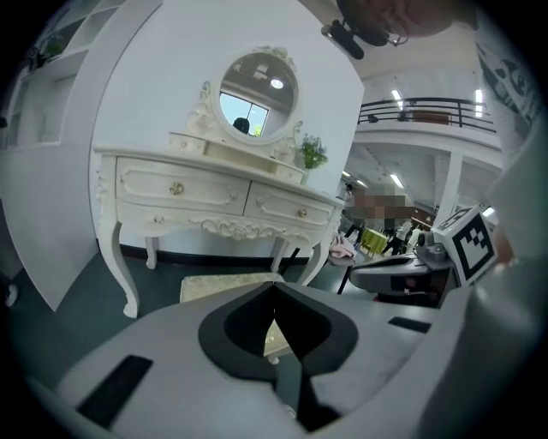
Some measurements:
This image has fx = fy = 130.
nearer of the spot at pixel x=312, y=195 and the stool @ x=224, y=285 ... stool @ x=224, y=285
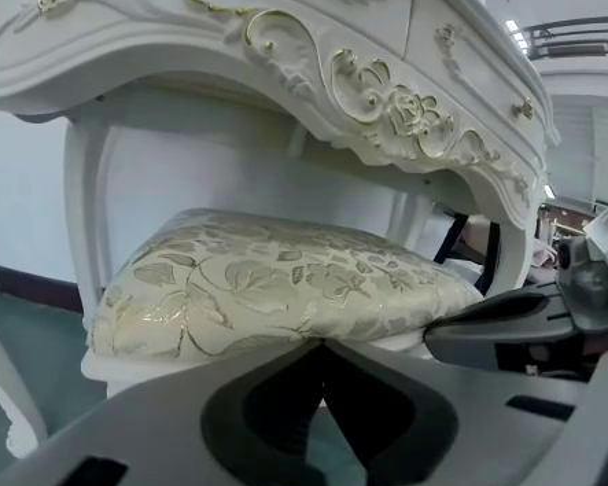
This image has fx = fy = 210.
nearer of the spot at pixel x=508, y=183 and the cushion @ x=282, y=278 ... cushion @ x=282, y=278
